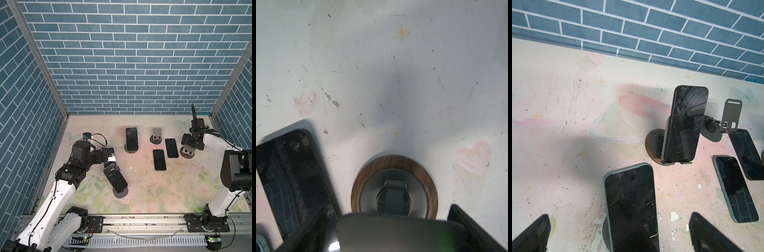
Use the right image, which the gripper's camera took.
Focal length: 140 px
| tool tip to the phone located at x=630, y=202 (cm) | 9.8 |
